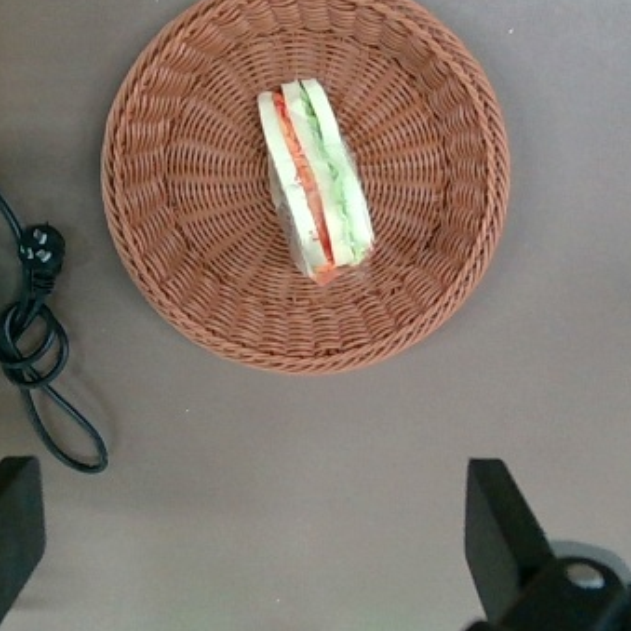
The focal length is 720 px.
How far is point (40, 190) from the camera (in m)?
0.58
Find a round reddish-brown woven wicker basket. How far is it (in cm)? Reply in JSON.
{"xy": [190, 214], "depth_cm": 56.8}
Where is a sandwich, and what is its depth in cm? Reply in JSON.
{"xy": [319, 200], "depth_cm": 47.6}
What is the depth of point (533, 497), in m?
0.65
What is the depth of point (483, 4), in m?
0.54
